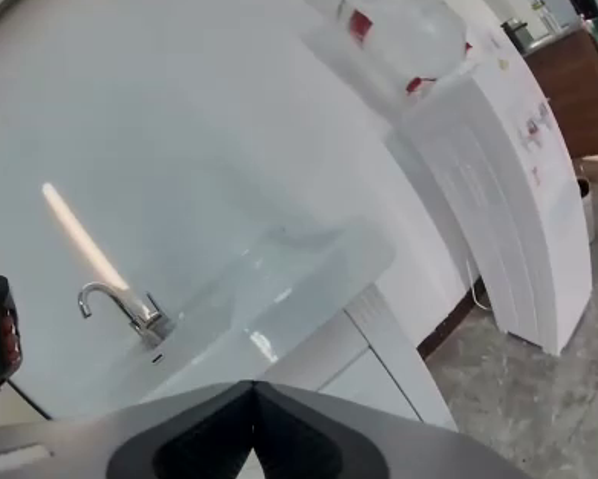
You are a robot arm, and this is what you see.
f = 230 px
[request] The spot at pixel (361, 172) vs the spot at pixel (308, 314): how much deeper into the scene is the first?
[reply] 0.584 m
[request] Between the spot at pixel (390, 132) and the spot at pixel (308, 314), what's the distance?
[reply] 0.851 m
[request] Okay, the spot at pixel (395, 135) versus the spot at pixel (80, 187): which one's closer to the camera?
[reply] the spot at pixel (80, 187)
[request] distance from camera to the spot at pixel (390, 132)?
[reply] 0.846 m
[request] Estimate the real-world distance between the spot at pixel (89, 378) and the spot at pixel (80, 270).
[reply] 0.435 m
